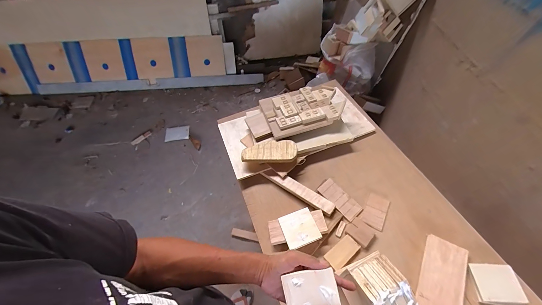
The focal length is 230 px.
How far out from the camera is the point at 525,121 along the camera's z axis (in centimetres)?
68.3

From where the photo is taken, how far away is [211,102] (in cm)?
206.5

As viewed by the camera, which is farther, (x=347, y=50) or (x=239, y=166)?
(x=347, y=50)

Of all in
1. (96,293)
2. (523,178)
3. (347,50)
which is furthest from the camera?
(347,50)

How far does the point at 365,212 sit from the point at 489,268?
27.8 cm

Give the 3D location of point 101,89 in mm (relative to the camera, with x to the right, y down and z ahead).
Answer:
(-1504, -562, 2033)

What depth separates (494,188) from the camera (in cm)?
79.1

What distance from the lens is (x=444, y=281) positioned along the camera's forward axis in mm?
515

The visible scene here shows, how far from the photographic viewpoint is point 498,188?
77.7 cm

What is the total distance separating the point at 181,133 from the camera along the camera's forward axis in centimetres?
184.6

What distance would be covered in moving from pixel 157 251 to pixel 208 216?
1.120m

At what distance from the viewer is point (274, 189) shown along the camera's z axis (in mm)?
705

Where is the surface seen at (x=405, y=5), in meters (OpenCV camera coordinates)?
(0.672, -0.736, 1.149)

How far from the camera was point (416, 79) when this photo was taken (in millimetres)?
1186

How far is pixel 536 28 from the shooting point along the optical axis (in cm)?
68.2

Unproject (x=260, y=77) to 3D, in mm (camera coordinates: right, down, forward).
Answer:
(-99, -711, 2169)

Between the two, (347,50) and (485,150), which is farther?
(347,50)

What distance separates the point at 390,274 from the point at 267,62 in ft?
7.448

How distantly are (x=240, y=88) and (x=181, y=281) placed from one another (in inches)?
76.50

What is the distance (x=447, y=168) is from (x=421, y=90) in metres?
0.419

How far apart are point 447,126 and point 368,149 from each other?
51.2cm

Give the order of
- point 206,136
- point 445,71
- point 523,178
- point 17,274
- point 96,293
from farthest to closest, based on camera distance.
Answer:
1. point 206,136
2. point 445,71
3. point 523,178
4. point 96,293
5. point 17,274

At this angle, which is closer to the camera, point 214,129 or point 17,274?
point 17,274
